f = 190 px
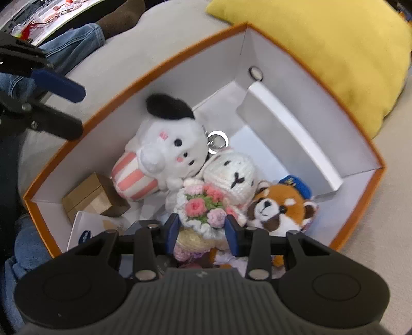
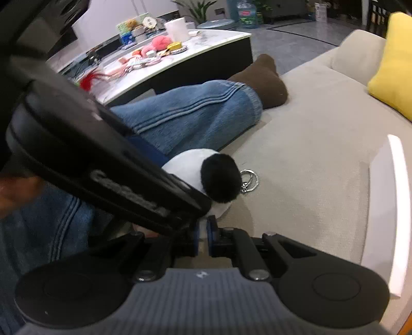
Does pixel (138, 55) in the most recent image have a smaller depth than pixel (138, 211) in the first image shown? No
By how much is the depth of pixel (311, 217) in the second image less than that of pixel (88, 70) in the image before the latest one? 13 cm
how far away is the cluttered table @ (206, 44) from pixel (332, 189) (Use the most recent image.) Around 66 cm
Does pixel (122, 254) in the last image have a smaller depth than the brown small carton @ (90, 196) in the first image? Yes
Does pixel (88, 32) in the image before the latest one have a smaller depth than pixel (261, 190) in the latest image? No
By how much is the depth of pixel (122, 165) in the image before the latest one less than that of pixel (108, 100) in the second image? 32 cm
